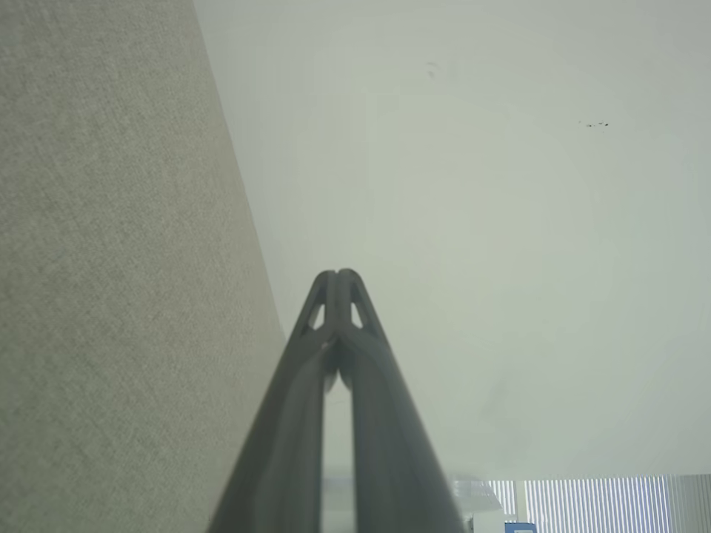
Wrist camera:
Looking at this photo, would you say the surface at <195, 431> is nearer to the camera than the surface at <355, 18>? Yes.
I'm trying to figure out if the surface at <166, 86> or the surface at <369, 195> is closer to the camera. Which? Closer: the surface at <166, 86>
What's the depth to the surface at <640, 216> (millimetres)? Depth: 627 millimeters.
Tell me whether the surface at <656, 399> is closer to the camera than the surface at <658, 198>. No.
